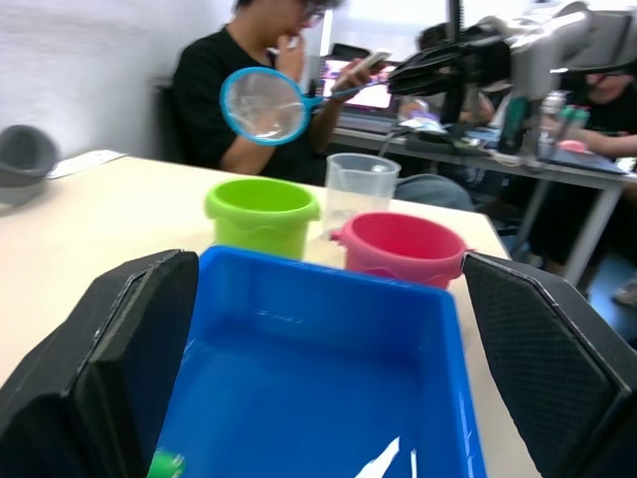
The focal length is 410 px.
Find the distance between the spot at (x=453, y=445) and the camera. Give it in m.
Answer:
0.201 meters
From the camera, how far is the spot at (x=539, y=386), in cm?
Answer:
6.7 centimeters
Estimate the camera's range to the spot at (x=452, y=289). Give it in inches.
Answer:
17.8 inches
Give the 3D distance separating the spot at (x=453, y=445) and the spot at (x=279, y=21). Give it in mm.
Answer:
930 millimeters
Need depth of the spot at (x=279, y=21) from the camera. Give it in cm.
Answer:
90.1 centimeters
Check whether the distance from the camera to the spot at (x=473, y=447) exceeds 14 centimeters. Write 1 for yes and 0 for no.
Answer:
1
